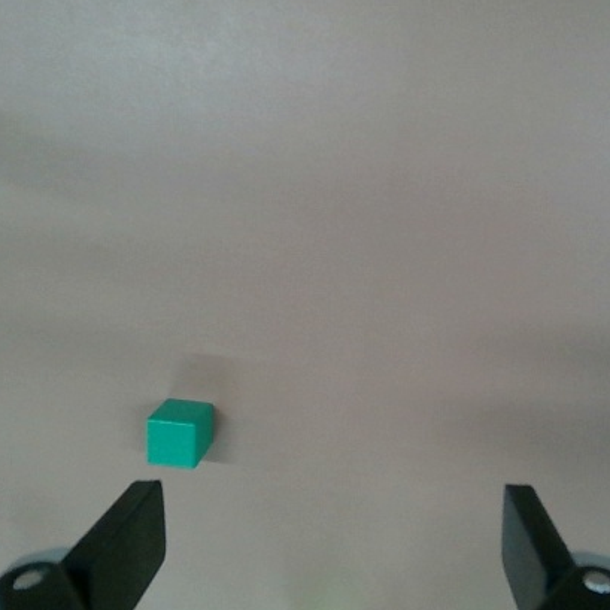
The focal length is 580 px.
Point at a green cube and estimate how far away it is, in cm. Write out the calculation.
Position in the image: (181, 428)
Opposite edges: (176, 465), (183, 400)
Size in the image = sqrt((183 - 176)^2 + (465 - 400)^2) = 65 px
True size ≈ 6.5 cm
Distance = focal length * true size / size in the image = 580 * 6.5 / 65 = 58.0 cm
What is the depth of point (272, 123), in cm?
53.7
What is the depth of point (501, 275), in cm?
55.8
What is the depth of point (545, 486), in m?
0.605
